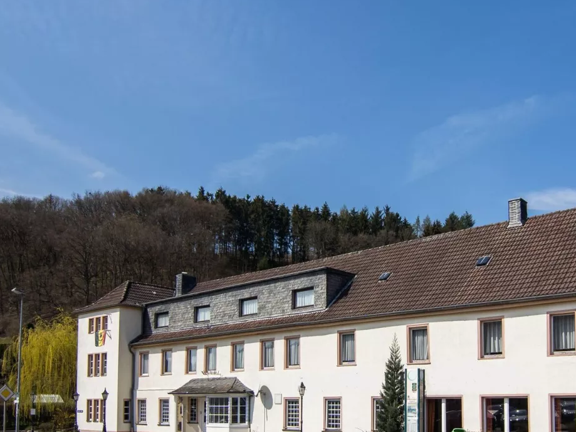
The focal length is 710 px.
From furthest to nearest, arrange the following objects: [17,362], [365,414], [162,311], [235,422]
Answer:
[17,362] > [162,311] > [235,422] > [365,414]

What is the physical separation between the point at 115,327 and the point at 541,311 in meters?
26.8

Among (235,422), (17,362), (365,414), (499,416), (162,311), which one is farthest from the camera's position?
(17,362)

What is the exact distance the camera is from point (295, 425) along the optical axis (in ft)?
100

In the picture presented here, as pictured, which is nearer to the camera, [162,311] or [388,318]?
[388,318]

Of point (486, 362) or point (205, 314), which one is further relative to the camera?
point (205, 314)

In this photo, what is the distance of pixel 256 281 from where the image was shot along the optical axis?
3511 centimetres

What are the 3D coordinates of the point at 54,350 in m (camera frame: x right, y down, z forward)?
(-16.81, 9.80, 52.34)

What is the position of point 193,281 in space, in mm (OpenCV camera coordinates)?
(-5781, 4069, 44396)

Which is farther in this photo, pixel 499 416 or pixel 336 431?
pixel 336 431

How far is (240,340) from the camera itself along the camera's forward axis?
34491 mm

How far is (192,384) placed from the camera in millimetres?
36002

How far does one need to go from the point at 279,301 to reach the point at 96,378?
15.6 meters

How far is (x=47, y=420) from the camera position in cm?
5371

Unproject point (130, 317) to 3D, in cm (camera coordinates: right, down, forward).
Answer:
(-924, 603, 4246)

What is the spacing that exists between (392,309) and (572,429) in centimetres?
838

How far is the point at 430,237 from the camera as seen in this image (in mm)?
31761

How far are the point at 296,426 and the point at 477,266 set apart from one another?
1059 cm

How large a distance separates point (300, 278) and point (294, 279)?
16.6 inches

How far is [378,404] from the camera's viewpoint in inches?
1059

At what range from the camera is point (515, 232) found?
90.8 feet

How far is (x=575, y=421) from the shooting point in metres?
21.4

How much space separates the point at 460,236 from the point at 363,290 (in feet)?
15.7
